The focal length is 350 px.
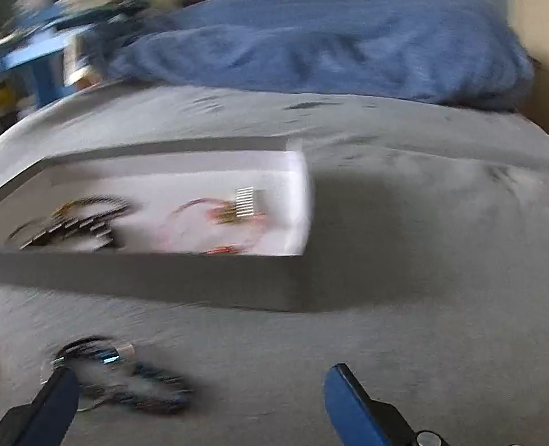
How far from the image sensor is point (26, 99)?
1657 millimetres

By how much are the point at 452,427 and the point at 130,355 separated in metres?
0.163

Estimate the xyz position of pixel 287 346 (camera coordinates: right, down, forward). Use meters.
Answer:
(0.008, 0.061, 0.167)

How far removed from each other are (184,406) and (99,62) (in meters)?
1.094

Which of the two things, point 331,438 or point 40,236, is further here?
point 40,236

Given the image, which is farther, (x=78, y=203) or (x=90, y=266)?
(x=78, y=203)

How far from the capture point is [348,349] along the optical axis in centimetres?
16.5

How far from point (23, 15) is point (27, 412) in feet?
7.116

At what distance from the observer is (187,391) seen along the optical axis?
14.0 cm

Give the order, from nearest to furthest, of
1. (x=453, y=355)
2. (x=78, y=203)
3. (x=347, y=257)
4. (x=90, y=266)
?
(x=453, y=355) → (x=90, y=266) → (x=347, y=257) → (x=78, y=203)

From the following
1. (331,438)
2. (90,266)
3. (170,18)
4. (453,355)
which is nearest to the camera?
(331,438)

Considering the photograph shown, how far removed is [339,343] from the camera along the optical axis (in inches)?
6.65

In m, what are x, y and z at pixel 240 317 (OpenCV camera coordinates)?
(-0.018, 0.051, 0.184)

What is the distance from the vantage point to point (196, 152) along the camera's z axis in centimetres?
34.2

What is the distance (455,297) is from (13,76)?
8.165 feet

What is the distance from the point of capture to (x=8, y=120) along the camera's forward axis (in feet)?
5.502

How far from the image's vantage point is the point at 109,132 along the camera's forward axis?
55.4 centimetres

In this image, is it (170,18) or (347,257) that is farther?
(170,18)

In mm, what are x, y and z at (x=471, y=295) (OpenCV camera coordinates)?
(131, 40, 199)

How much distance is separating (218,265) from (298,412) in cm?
8.2

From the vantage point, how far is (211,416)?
0.131 metres

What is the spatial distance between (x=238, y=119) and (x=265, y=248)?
36.6 cm

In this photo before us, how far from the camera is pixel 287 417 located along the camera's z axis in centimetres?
13.2
